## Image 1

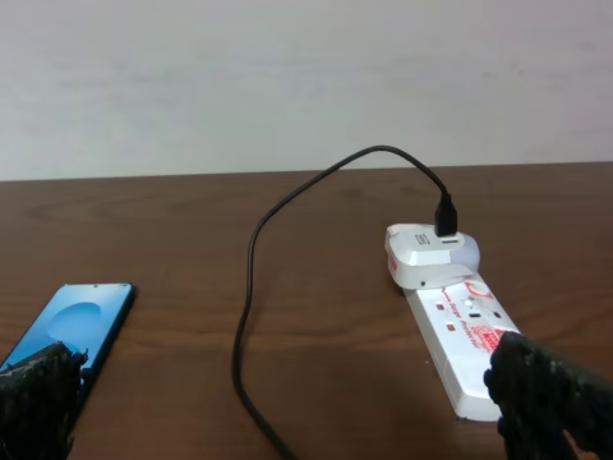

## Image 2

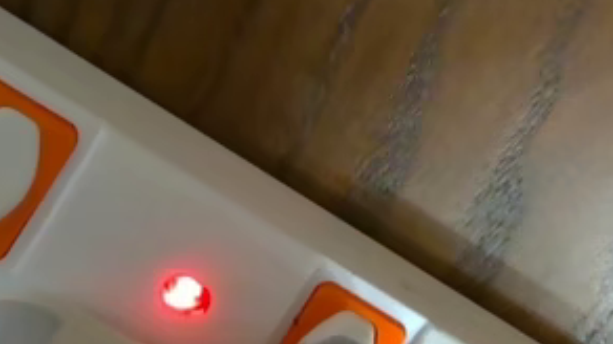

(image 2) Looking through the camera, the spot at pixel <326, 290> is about ten centimetres away.
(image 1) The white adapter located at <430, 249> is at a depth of thirty-four centimetres.
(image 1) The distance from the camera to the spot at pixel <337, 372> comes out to thirty centimetres.
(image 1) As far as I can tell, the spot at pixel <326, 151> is sixty-one centimetres from the camera.
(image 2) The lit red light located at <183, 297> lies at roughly ten centimetres from the camera.
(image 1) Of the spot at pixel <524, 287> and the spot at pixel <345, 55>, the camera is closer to the spot at pixel <524, 287>.
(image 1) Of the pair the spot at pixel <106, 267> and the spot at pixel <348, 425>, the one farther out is the spot at pixel <106, 267>.
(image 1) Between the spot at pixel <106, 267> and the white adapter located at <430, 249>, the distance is thirty-one centimetres.
